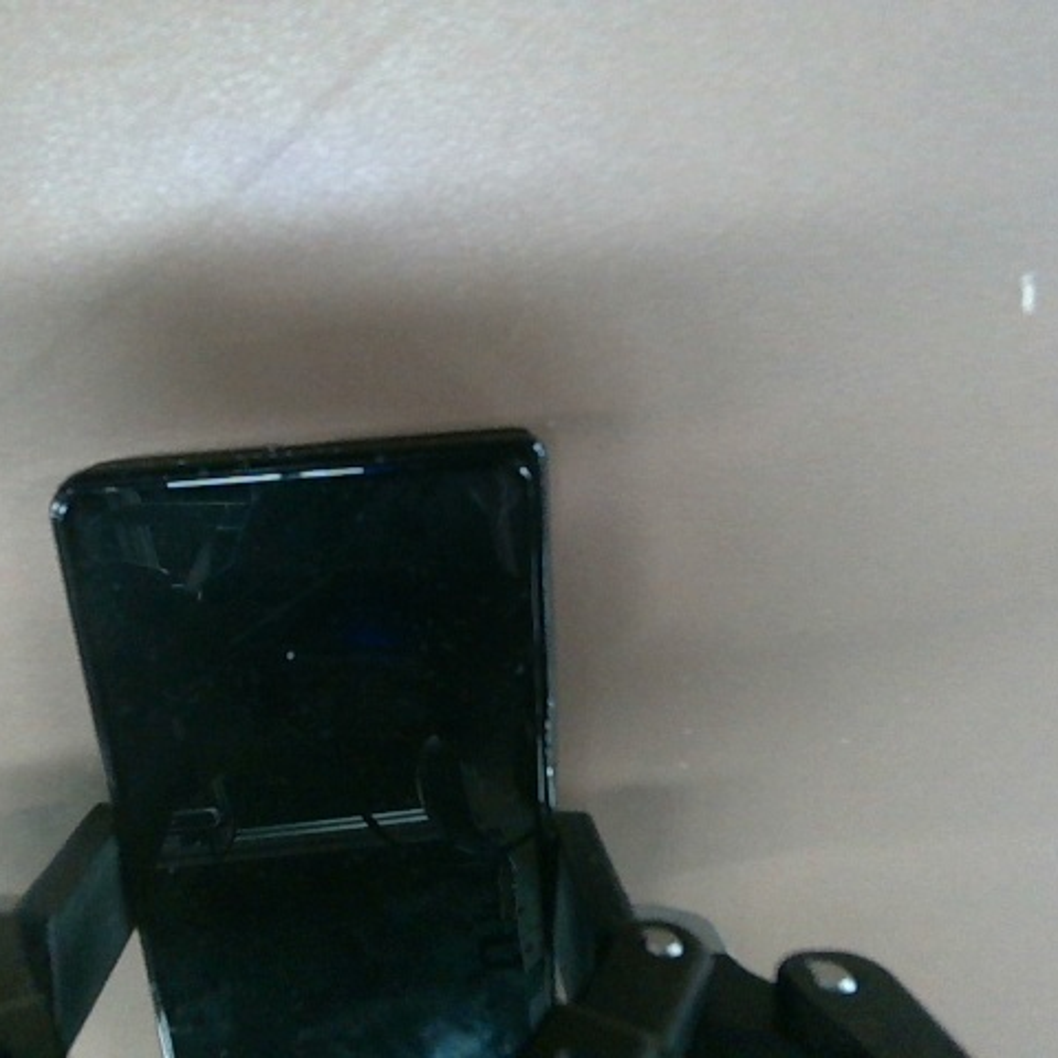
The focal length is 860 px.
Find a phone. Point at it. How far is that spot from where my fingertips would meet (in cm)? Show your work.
Where the fingertips would meet: pixel (350, 843), depth ≈ 16.4 cm
Phone: pixel (309, 627), depth ≈ 12.6 cm
Forward = object depth - fingertip depth = 12.6 - 16.4 = -3.8 cm
Right of the fingertips ≈ -0.3 cm
Down from the fingertips ≈ -4.6 cm
Distance = √(forward² + right² + down²) = √((-3.8)² + (-0.3)² + (-4.6)²) = 6.0 cm
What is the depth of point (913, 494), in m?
0.134
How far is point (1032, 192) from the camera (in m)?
0.121
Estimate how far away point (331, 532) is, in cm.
12.2
